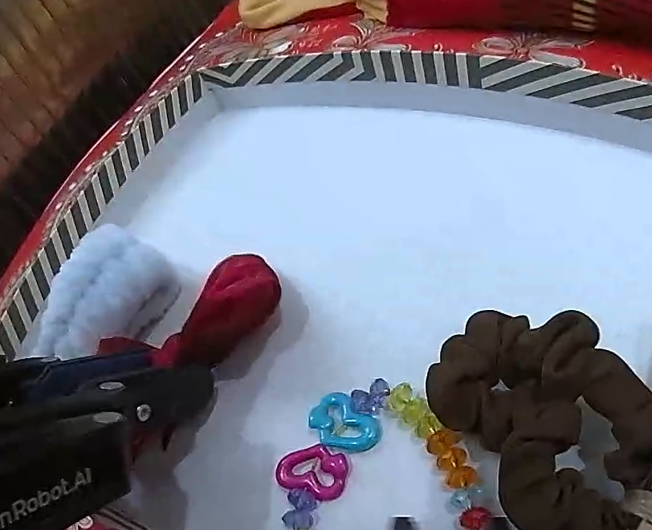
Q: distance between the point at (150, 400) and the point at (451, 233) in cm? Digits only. 12.3
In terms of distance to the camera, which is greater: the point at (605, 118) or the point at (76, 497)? point at (605, 118)
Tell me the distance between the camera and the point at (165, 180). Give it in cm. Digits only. 29.2
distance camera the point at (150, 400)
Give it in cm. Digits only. 14.2
